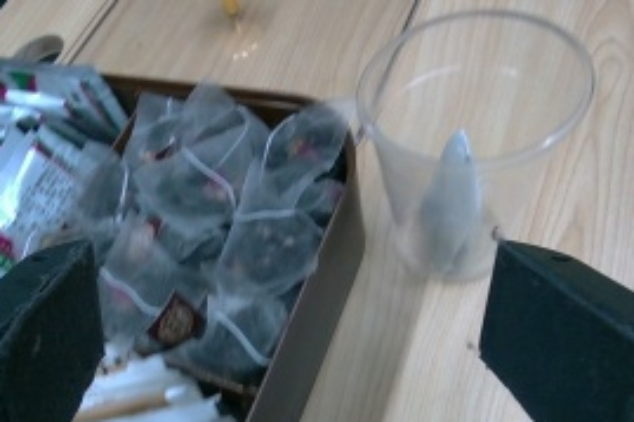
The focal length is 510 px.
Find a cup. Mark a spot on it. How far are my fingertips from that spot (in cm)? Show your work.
Where the fingertips would meet: pixel (302, 292), depth ≈ 11.2 cm
Cup: pixel (477, 86), depth ≈ 19.3 cm
Forward = object depth − fingertip depth = 19.3 − 11.2 = 8.1 cm
Right of the fingertips ≈ 7.4 cm
Down from the fingertips ≈ -7.7 cm
Straight-line distance = √(forward² + right² + down²) = √(8.1² + 7.4² + (-7.7)²) = 13.4 cm
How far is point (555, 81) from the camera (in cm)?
17.5
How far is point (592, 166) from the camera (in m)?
0.243
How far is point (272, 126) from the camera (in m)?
0.231
